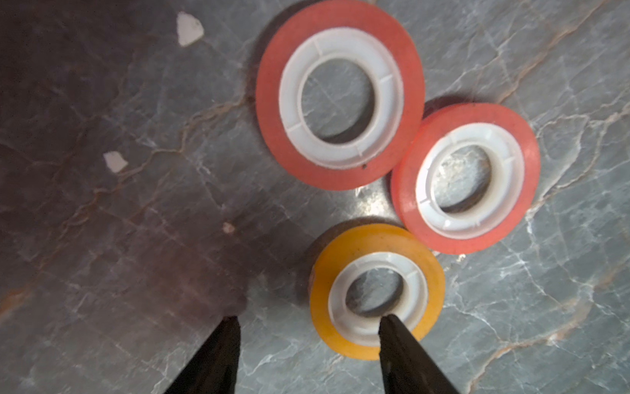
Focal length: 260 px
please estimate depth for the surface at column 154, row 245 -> approximately 0.096m
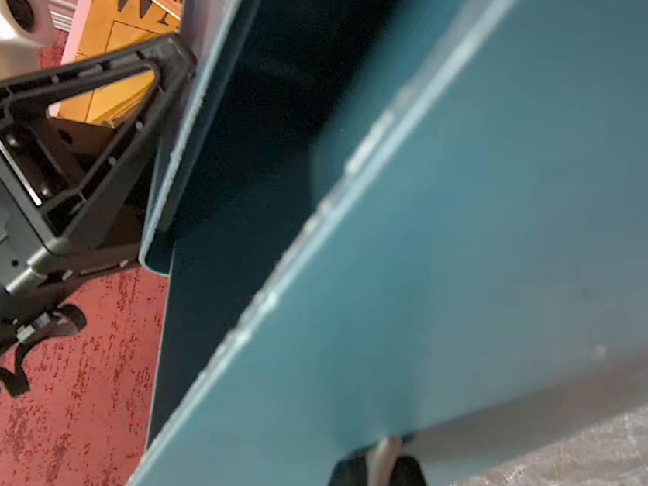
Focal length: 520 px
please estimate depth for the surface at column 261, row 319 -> approximately 0.063m
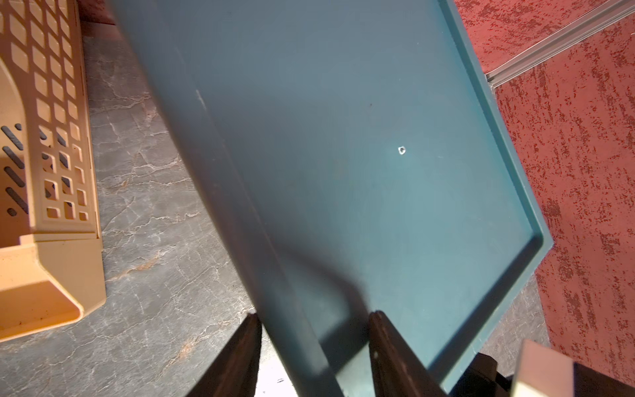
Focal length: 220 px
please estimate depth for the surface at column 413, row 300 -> approximately 0.107m
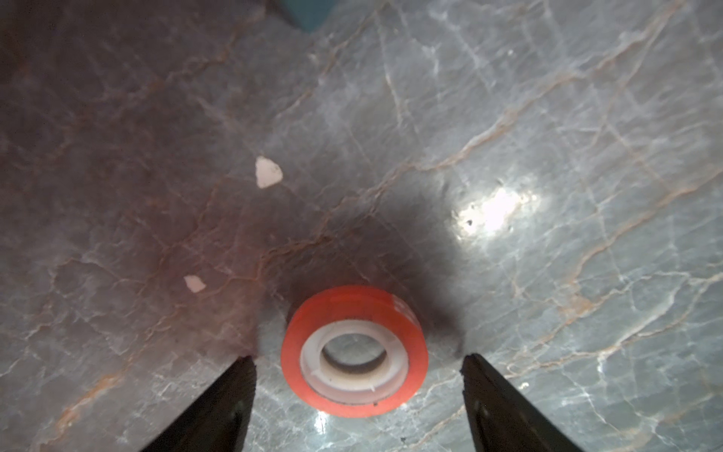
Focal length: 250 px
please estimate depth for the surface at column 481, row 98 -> approximately 0.069m
